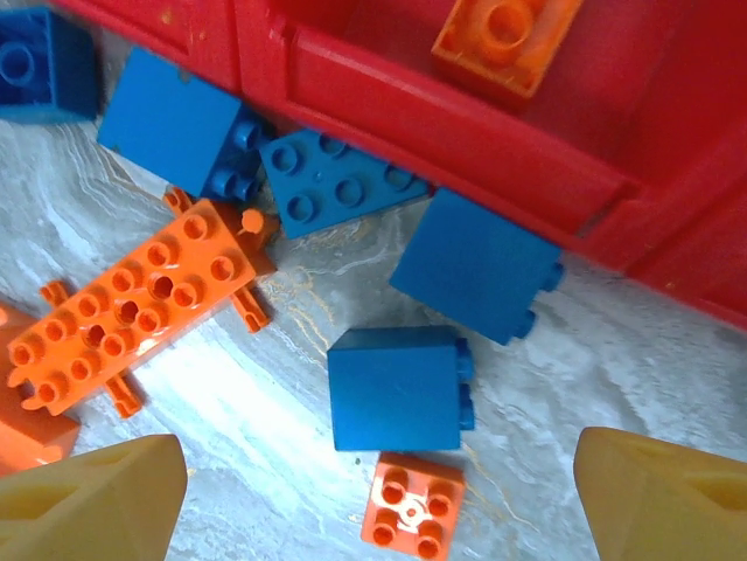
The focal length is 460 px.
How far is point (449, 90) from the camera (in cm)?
11.2
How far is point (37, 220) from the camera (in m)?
0.18
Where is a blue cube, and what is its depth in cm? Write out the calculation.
Location: (397, 388)
Edge pixels: (329, 392), (469, 387)
Apparent size = √((469 - 329)² + (392 - 387)²) = 140 px
Physical size ≈ 4.4 cm
Distance = focal length × physical size / apparent size = 460 × 4.4 / 140 = 14.5 cm
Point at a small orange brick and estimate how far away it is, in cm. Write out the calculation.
Location: (412, 513)
Edge pixels: (368, 495), (458, 517)
Apparent size = √((458 - 368)² + (517 - 495)²) = 93 px
Physical size ≈ 3.2 cm
Distance = focal length × physical size / apparent size = 460 × 3.2 / 93 = 15.8 cm
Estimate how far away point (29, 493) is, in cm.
7.1
